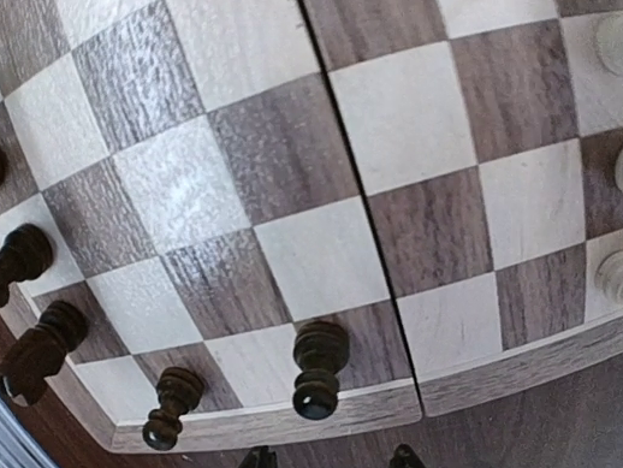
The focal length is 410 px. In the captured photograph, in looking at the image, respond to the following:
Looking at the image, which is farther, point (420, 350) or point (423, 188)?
point (420, 350)

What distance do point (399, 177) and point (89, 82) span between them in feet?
0.269

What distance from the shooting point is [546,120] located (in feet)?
0.283

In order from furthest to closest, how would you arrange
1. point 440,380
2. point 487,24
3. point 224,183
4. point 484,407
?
point 484,407 → point 440,380 → point 224,183 → point 487,24

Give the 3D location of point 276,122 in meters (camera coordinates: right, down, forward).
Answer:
(-0.008, -0.026, 0.092)

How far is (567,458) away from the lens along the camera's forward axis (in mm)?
177

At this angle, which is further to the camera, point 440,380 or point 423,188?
point 440,380

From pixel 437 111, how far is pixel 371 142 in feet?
0.056

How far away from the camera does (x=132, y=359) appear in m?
0.126

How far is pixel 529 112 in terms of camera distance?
0.086 meters

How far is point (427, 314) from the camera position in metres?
0.110

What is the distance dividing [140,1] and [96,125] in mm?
34

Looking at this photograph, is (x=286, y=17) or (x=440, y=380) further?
(x=440, y=380)

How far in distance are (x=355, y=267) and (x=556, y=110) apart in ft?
0.216

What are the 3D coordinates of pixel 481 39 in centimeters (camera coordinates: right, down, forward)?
(3.8, -4.5, 8.0)

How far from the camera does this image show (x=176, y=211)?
10.3 cm

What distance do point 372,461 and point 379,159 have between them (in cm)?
15.5

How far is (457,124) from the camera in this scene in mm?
89

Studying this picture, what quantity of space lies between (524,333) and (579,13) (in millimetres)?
92

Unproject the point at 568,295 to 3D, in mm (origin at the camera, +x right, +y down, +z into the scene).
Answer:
(77, 18, 105)

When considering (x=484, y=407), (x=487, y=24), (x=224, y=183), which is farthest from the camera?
(x=484, y=407)

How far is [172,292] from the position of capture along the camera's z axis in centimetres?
11.3

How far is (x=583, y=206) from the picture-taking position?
94mm
